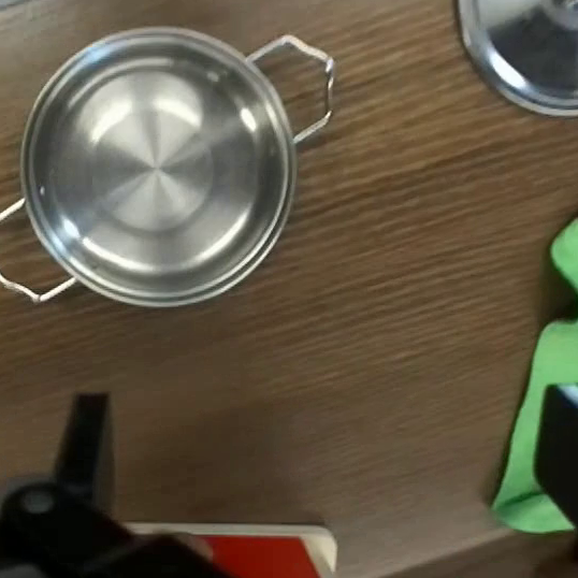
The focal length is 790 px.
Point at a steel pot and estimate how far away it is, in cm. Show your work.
Position in the image: (158, 168)
Endpoints: (150, 307), (169, 27)
Span in the image = √((169 - 150)² + (307 - 27)²) = 281 px
Physical span ≈ 9.9 cm
Depth = focal length · physical span / span in the image = 790 · 9.9 / 281 = 27.8 cm
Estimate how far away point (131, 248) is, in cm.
31.8
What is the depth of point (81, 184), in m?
0.305
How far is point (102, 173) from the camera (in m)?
0.304
